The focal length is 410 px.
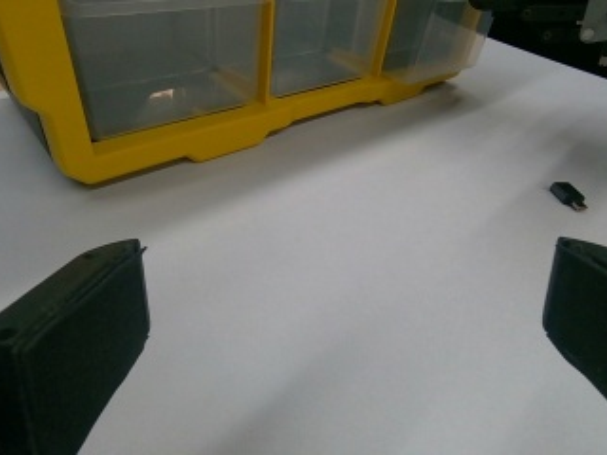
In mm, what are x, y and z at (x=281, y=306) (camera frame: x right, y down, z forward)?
(-10, 36, 189)

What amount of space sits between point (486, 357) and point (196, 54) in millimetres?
220

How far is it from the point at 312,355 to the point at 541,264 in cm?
15.0

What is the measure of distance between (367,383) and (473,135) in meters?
0.263

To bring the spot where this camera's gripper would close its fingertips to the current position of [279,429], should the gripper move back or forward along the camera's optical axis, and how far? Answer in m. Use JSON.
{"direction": "forward", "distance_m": 0.033}

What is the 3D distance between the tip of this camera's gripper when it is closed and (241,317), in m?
0.084

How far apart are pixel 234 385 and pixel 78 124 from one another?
146 millimetres

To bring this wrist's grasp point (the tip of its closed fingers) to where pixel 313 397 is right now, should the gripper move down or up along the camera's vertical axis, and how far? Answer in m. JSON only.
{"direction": "down", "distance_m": 0.058}

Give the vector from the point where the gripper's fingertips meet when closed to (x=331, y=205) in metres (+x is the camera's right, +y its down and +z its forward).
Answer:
(0.008, -0.021, 0.138)

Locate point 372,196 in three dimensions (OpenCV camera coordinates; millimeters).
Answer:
(44, -20, 264)

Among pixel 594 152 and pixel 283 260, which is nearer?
pixel 283 260

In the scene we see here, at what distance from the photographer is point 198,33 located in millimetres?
229

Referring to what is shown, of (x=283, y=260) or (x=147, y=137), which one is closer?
(x=283, y=260)

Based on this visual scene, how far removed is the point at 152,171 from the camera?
256 mm

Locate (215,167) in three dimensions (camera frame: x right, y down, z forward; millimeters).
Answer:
(-57, -39, 267)

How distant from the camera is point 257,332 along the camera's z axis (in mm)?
177

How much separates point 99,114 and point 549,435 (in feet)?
0.833

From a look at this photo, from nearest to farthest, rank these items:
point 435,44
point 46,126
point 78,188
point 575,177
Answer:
point 46,126, point 78,188, point 575,177, point 435,44

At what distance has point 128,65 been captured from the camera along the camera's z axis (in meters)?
0.213

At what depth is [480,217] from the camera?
0.262m

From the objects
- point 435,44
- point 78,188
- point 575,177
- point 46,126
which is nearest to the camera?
point 46,126

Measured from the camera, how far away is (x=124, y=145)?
0.749ft

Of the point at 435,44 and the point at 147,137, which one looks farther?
the point at 435,44

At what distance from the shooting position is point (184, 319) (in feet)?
0.582

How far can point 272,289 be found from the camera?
0.196 metres

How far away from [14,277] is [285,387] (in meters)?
0.131

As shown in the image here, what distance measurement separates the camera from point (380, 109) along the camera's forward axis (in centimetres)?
36.9
